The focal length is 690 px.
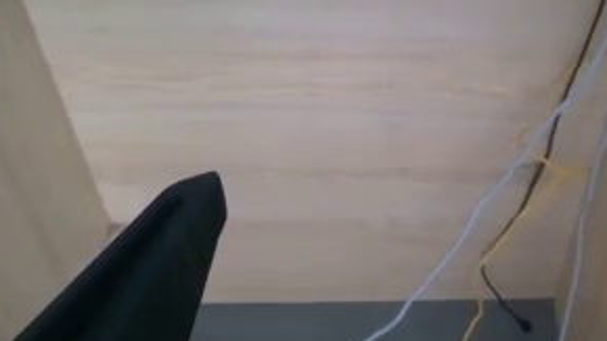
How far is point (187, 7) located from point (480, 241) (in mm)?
550

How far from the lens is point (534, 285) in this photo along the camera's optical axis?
1145mm

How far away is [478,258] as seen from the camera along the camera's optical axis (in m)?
1.113

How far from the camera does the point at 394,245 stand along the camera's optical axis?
1.108 metres

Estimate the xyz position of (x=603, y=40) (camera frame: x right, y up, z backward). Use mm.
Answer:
(365, 160, -823)

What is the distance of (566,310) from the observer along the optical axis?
107.3 centimetres

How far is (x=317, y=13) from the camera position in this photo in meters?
0.857

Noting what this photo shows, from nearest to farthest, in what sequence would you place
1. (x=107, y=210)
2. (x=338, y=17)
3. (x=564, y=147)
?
(x=338, y=17), (x=564, y=147), (x=107, y=210)

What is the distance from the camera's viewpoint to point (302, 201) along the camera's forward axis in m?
1.062

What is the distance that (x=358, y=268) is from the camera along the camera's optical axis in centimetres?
114.9

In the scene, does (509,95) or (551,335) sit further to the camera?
(551,335)

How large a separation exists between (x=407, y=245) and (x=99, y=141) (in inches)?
18.25

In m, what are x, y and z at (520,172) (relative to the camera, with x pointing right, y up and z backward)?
(0.311, -0.003, -0.981)

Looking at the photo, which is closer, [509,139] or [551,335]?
[509,139]

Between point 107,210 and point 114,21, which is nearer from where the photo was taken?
point 114,21

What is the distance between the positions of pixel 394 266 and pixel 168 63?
0.475 metres

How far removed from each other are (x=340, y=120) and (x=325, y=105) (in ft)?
0.098

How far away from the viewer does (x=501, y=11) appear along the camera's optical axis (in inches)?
32.55

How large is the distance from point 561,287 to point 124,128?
2.313 ft

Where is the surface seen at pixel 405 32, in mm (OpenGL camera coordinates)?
(124, 165, -858)

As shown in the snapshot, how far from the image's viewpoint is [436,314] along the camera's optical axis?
1.153m

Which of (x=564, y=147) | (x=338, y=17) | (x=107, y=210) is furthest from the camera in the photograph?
(x=107, y=210)

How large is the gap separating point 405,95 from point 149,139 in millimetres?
346
